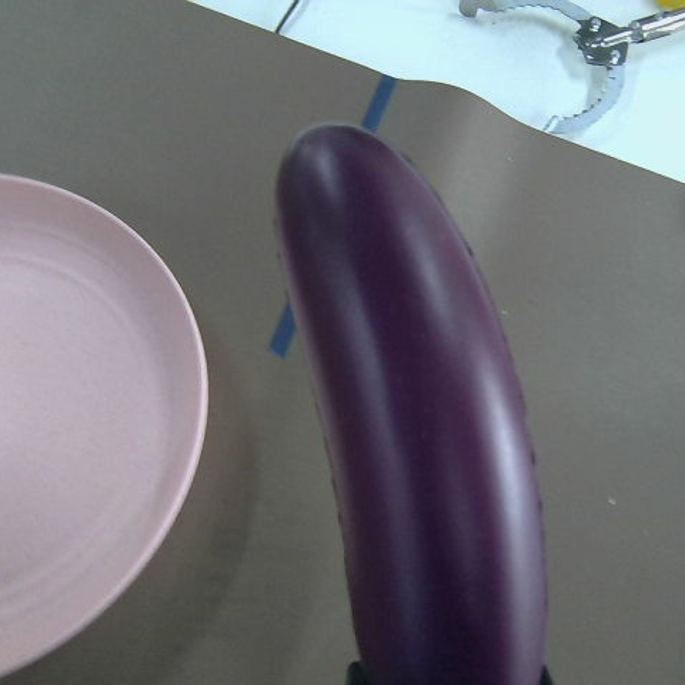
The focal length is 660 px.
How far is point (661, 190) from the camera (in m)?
0.405
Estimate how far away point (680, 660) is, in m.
0.312
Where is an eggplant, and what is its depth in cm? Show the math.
Position in the image: (415, 384)
Opposite edges: (322, 426), (518, 387)
Apparent span = √((518 - 322)² + (426 - 387)²) = 200 px
True span ≈ 3.1 cm
Distance = focal length × true span / apparent span = 660 × 3.1 / 200 = 10.2 cm
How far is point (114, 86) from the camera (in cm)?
38.1
